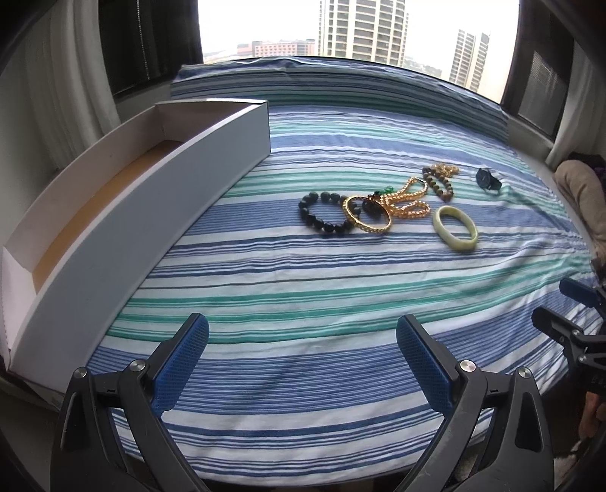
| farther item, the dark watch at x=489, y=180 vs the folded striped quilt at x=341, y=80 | The folded striped quilt |
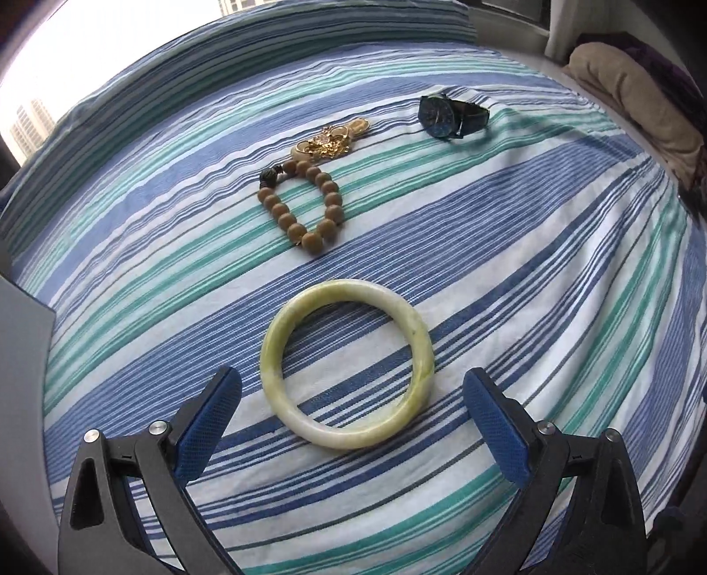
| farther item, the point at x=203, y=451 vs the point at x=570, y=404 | The point at x=570, y=404 |
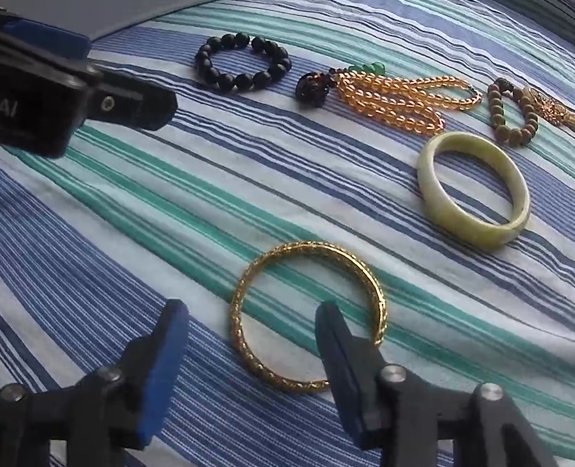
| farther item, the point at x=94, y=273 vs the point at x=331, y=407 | The point at x=94, y=273 |
